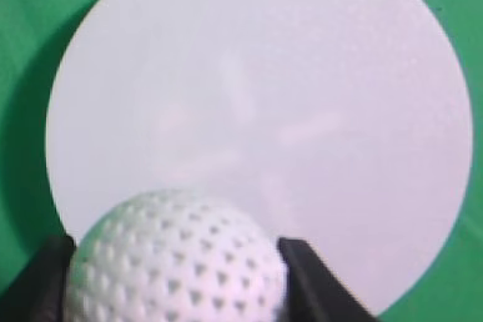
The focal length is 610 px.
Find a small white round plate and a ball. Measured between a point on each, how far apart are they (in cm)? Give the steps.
Small white round plate: at (261, 69), depth: about 17.4 cm
Ball: at (175, 306), depth: about 9.1 cm
Gap across the image: about 5.0 cm
Depth gap = 17.4 - 9.1 = 8.3 cm
Straight-line distance = sqrt(gap across the image^2 + depth gap^2) = sqrt(5.0^2 + 8.3^2) = 9.7 cm
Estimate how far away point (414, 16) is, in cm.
17.0
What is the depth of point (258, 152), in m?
0.176
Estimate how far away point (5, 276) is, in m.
0.198
